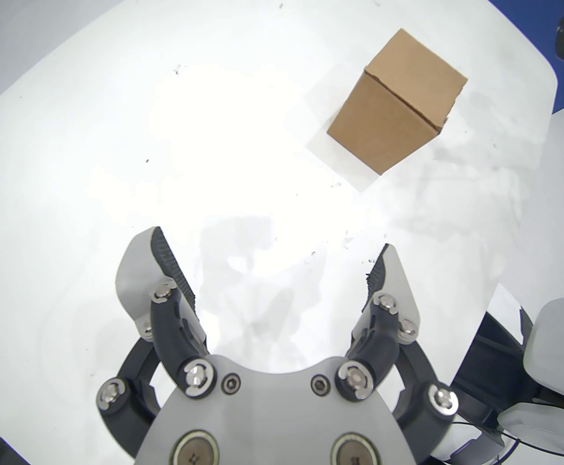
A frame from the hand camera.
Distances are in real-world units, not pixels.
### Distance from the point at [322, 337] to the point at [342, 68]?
About 32.3 centimetres.

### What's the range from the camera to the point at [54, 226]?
About 18.3 centimetres.

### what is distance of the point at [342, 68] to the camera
About 26.1 centimetres.

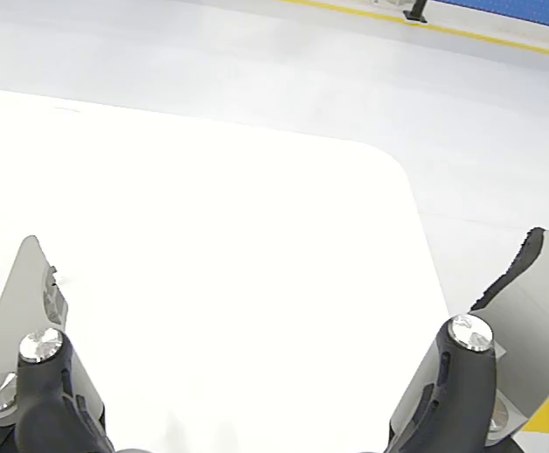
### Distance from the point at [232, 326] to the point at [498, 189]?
About 157.9 centimetres.

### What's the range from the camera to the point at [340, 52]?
About 213.0 centimetres.

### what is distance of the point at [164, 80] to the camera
About 168.6 centimetres.

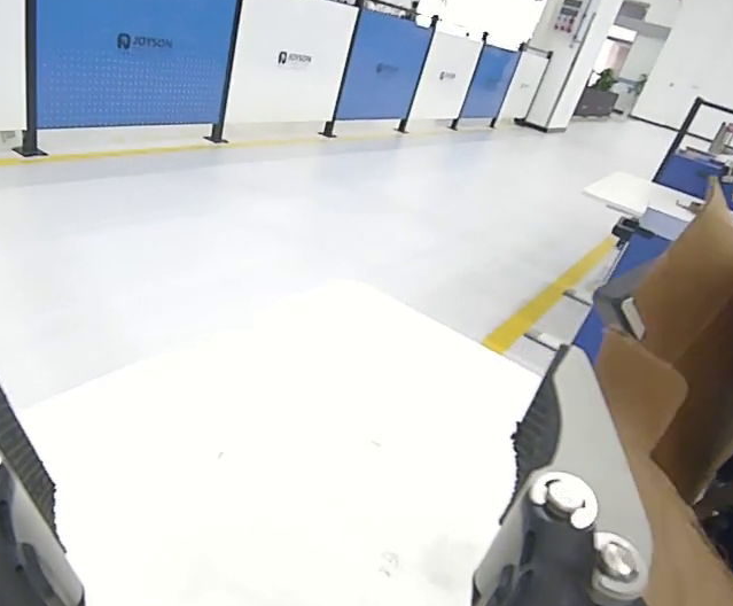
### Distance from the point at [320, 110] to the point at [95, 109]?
About 204.0 centimetres.

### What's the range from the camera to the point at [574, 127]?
About 770.1 centimetres.

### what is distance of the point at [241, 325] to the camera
About 65.5 centimetres.

